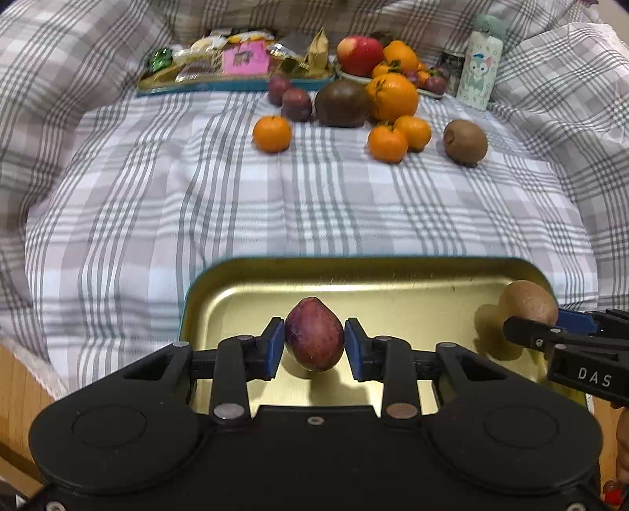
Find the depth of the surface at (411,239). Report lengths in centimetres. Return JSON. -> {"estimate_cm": 23.6}
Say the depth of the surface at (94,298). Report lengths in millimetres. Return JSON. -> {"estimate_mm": 188}
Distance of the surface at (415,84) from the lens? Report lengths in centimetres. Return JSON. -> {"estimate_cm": 40.1}
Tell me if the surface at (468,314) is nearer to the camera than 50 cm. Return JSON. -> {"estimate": true}
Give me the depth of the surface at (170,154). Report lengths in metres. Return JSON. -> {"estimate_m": 0.264}
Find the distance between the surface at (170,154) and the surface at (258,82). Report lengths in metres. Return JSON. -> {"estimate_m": 0.171}
